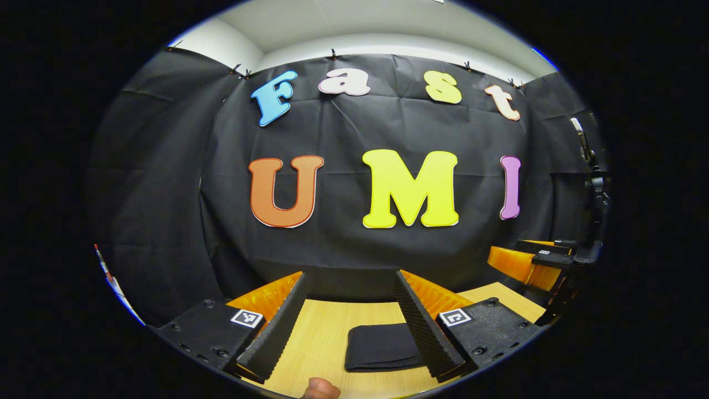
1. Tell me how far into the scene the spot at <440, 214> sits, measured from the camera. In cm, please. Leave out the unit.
54.9
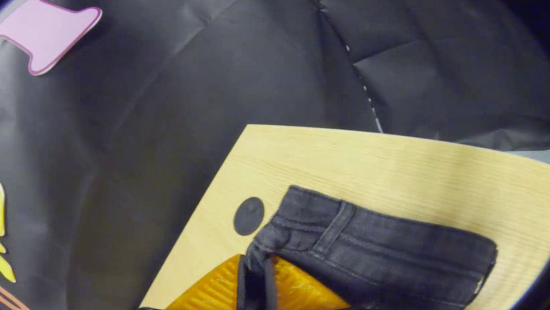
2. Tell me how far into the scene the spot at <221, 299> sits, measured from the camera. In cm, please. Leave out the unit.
7.4
